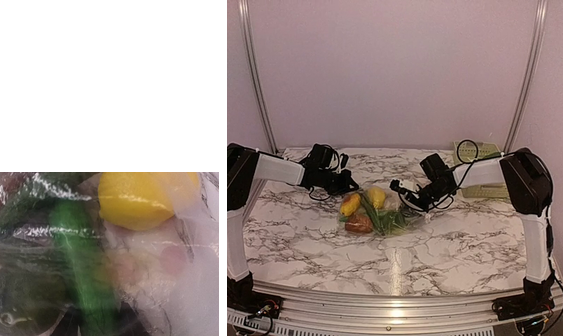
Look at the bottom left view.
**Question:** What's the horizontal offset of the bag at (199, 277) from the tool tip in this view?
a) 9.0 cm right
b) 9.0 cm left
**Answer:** a) 9.0 cm right

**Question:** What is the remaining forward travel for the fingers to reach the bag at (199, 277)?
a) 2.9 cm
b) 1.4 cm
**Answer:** b) 1.4 cm

